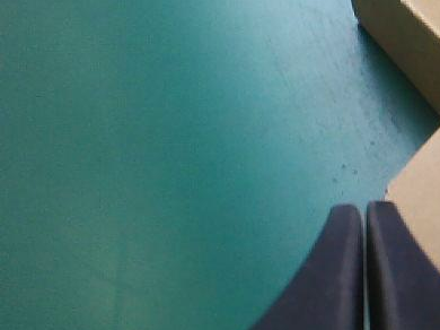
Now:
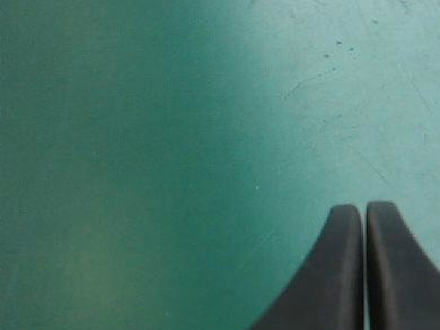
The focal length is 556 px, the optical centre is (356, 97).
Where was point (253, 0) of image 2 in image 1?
[265, 128]
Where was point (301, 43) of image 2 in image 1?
[311, 170]
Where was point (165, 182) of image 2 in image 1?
[214, 319]
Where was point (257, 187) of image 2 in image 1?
hidden
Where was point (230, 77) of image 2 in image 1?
[255, 210]
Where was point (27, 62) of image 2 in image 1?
[80, 208]
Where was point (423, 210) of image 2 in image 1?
out of view
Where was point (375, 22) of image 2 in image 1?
[371, 144]
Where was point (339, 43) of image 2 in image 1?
[343, 168]
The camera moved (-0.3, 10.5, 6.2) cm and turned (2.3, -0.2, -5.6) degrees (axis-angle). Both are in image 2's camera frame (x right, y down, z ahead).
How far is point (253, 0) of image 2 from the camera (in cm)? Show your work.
In image 1: (265, 128)
Lens distortion: small
With the camera's turn undone = (265, 128) rotated by (-2.3, 0.2, 5.6) degrees = (263, 141)
Disparity in y = 141 - 0 = 141 px
Pixels from centre = 141 - 97 = 44 px
Depth = (focal length × move down - pixels from centre × move ahead) / disparity = (556 × 10.5 - 44 × 6.2) / 141 = (5838 - 272.8) / 141 = 5565.2 / 141 = 39.5 cm
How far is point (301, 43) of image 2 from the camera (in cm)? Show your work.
In image 1: (311, 170)
Lens distortion: small
With the camera's turn undone = (311, 170) rotated by (-2.3, 0.2, 5.6) degrees = (305, 188)
Disparity in y = 188 - 43 = 145 px
Pixels from centre = 188 - 97 = 91 px
Depth = (focal length × move down - pixels from centre × move ahead) / disparity = (556 × 10.5 - 91 × 6.2) / 145 = (5838 - 564.2) / 145 = 5273.8 / 145 = 36.4 cm
